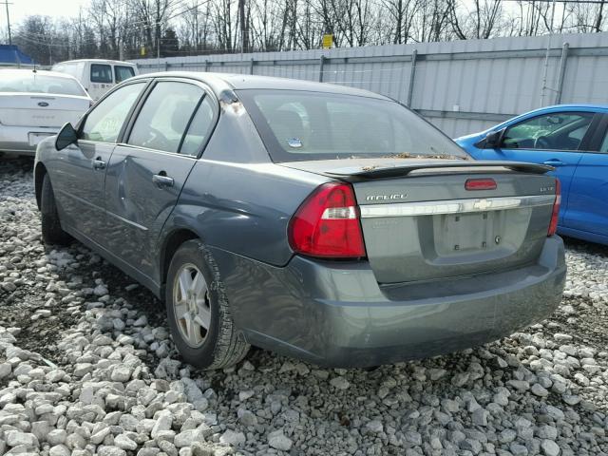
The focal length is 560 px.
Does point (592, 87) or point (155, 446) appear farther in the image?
point (592, 87)

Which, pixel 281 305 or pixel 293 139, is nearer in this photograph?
pixel 281 305

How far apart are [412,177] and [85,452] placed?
5.64ft

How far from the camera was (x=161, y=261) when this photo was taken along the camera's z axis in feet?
10.2

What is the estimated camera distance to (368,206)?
2219 millimetres

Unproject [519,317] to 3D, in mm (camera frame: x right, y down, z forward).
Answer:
(1009, 421, 2646)

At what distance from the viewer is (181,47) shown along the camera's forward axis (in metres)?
45.0

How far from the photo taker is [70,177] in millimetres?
4227

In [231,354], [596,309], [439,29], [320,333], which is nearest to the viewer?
[320,333]

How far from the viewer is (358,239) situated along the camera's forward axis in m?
2.22

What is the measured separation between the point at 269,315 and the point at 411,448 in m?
0.83

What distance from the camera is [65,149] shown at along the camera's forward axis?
14.4 feet

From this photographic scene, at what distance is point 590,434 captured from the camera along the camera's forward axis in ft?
8.40

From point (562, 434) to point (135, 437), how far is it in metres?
1.89

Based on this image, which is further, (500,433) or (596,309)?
(596,309)

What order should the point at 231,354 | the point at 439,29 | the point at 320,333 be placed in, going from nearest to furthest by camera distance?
the point at 320,333 → the point at 231,354 → the point at 439,29

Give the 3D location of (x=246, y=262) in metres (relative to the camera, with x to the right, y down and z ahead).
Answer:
(-0.25, 0.15, 2.43)

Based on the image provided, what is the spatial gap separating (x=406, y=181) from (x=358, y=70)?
41.8 ft

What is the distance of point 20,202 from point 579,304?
5928 mm

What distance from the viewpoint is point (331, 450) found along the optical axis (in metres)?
2.36

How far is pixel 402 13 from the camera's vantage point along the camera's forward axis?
36.6m

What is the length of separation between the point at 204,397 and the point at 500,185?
170 cm

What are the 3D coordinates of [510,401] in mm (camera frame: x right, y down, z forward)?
(1034, 868, 2824)
